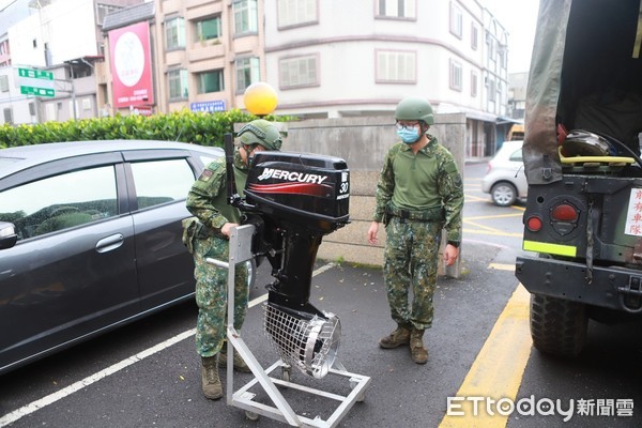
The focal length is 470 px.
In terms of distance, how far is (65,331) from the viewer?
3.00 meters

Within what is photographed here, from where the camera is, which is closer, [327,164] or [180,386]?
[327,164]

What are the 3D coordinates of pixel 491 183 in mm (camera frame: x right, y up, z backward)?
(3923, 701, -10898)

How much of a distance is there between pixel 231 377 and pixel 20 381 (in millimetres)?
1592

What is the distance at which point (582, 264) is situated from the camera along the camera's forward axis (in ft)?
8.27

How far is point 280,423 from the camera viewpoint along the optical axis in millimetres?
2600

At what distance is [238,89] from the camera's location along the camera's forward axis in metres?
27.1

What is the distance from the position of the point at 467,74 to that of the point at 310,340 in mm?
30187

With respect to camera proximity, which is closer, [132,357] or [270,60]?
[132,357]

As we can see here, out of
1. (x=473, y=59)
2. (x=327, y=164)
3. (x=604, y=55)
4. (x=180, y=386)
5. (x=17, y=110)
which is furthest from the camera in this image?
(x=17, y=110)

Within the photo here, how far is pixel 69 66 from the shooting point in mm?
35812

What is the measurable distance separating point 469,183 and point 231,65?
644 inches

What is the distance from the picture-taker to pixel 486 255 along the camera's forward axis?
604cm

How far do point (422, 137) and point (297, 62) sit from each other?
22.9 m

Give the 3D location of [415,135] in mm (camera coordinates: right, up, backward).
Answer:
(643, 534, -3219)

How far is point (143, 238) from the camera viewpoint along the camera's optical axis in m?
3.47

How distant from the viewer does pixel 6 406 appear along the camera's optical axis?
2805mm

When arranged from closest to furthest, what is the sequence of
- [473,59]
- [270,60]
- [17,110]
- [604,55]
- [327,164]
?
[327,164] → [604,55] → [270,60] → [473,59] → [17,110]

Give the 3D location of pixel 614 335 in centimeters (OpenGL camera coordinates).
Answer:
(225, -93, -363)

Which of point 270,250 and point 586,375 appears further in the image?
point 586,375

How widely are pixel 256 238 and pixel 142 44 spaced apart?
32.6 m

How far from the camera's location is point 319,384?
2953 millimetres

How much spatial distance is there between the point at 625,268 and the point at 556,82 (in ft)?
3.49
